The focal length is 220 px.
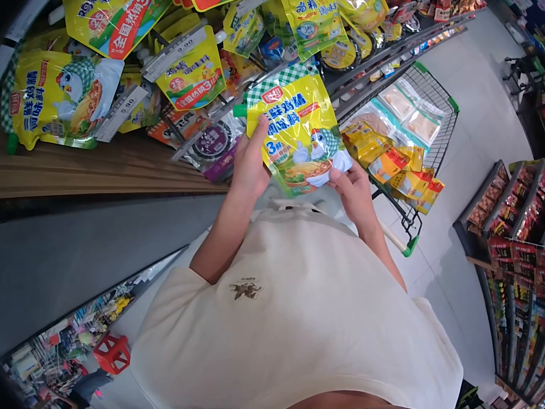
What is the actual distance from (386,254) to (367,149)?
20.67 inches

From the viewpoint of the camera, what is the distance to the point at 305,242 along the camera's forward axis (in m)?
0.332

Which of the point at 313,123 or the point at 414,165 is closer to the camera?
the point at 313,123

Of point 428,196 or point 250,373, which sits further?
point 428,196

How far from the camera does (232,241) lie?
396 millimetres

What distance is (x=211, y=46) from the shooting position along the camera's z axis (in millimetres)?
299

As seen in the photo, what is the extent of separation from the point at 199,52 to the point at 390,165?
30.94 inches

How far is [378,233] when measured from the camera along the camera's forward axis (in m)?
0.388

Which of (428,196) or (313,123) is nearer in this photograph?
(313,123)

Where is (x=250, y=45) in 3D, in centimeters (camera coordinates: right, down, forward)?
(-6.0, -36.7, 40.6)

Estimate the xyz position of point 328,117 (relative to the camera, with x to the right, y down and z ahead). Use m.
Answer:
(0.087, -0.138, 0.319)

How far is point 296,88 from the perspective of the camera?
0.292 meters

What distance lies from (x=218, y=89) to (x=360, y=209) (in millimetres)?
379

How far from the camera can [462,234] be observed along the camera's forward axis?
170.4cm

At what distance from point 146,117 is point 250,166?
0.339 metres

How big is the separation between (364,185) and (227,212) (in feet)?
0.826

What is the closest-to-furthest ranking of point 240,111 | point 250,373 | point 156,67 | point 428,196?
point 250,373 → point 156,67 → point 240,111 → point 428,196

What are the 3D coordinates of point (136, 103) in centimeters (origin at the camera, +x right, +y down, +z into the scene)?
(-20.2, -14.6, 24.7)

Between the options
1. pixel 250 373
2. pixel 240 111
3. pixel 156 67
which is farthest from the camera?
pixel 240 111

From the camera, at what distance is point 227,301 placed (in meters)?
0.208

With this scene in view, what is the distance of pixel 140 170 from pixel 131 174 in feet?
0.091

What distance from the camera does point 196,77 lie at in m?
0.352

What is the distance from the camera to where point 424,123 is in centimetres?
92.1
